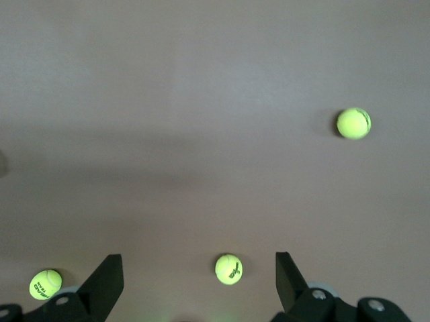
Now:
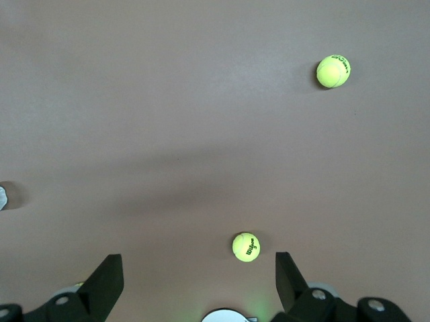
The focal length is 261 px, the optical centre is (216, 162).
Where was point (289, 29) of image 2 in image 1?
[322, 72]
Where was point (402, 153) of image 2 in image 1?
[394, 212]
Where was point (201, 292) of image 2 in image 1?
[173, 303]
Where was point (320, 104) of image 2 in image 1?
[332, 149]
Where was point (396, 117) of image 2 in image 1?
[397, 178]
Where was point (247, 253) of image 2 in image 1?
[229, 276]
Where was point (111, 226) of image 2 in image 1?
[97, 220]
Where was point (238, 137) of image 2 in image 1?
[247, 162]
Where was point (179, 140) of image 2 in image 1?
[189, 151]
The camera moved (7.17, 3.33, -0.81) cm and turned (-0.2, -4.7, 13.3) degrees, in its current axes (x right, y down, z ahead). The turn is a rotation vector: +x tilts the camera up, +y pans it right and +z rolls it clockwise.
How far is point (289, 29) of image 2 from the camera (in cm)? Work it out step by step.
Match in image 1: (322, 72)
Lens distortion: small
With the camera's turn undone = (322, 72) rotated by (0.2, 4.7, -13.3) degrees = (323, 43)
Shift in x = 323 − 289 = 34 px
Pixels from centre = 323 − 216 = 107 px
Depth = (focal length × move right − pixels from centre × move ahead) / shift = (261 × 7.17 − 107 × (-0.81)) / 34 = (1871.37 − (-86.67)) / 34 = 1958.04 / 34 = 57.6 cm
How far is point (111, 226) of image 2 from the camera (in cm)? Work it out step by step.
Match in image 1: (97, 220)
Lens distortion: small
With the camera's turn undone = (97, 220) rotated by (0.2, 4.7, -13.3) degrees = (138, 240)
Shift in x = 138 − 111 = 27 px
Pixels from centre = 138 − 216 = -78 px
Depth = (focal length × move right − pixels from centre × move ahead) / shift = (261 × 7.17 − (-78) × (-0.81)) / 27 = (1871.37 − 63.18) / 27 = 1808.19 / 27 = 67.0 cm
